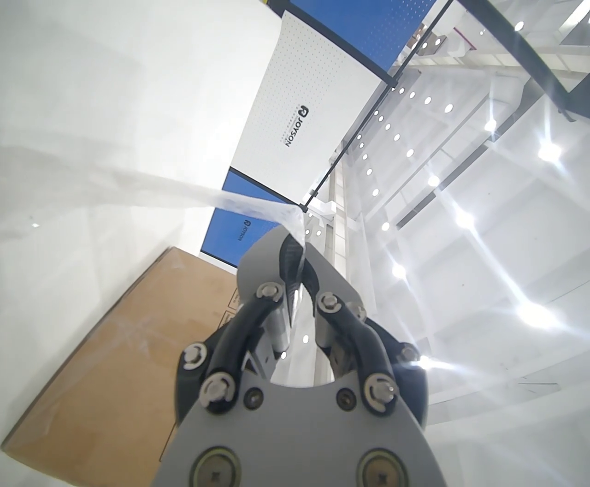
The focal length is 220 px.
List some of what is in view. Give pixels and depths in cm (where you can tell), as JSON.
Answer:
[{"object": "clear tape strip", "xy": [185, 194]}, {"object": "box", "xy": [115, 345], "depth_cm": 20.2}]

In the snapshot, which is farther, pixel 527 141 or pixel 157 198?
pixel 527 141

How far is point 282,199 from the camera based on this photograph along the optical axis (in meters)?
2.640

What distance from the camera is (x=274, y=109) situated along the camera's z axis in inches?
80.99

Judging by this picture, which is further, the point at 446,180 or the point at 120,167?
the point at 446,180

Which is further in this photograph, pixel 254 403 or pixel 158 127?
pixel 158 127

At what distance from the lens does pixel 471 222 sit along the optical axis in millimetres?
5065

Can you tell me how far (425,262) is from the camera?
5760 millimetres

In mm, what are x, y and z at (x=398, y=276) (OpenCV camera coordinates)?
(2771, 945, 6227)

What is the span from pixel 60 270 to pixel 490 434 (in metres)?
6.001

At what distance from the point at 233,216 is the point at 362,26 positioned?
2.287 metres

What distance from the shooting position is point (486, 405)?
3808 mm

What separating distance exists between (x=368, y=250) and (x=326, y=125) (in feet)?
18.641

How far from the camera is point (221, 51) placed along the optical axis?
16.9 cm

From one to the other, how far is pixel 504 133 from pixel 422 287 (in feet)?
13.624

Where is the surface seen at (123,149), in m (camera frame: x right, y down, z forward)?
(-0.109, -0.058, 0.129)

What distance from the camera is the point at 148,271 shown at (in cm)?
26.8

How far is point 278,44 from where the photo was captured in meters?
1.740
